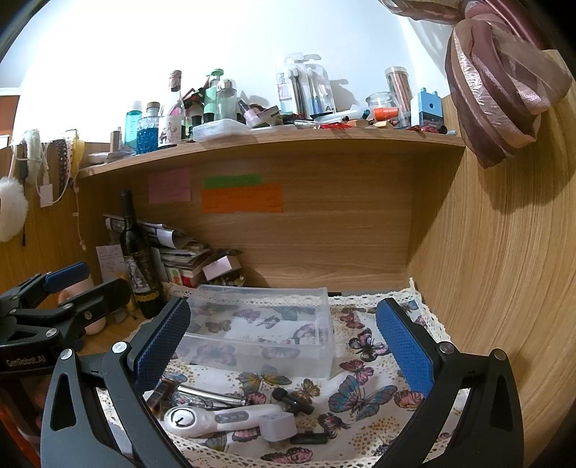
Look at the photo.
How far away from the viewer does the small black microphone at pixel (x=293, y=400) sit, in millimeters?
Approx. 230 millimeters.
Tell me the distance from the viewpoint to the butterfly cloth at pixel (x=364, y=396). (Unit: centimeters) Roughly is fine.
Approx. 24 centimeters.
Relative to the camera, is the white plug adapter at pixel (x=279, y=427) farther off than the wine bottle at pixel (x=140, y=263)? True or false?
False.
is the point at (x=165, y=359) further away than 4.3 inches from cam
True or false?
False.
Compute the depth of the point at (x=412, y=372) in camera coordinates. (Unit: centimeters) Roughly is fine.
Approx. 6 centimeters.
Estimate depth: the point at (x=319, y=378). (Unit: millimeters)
Approx. 283 millimeters.
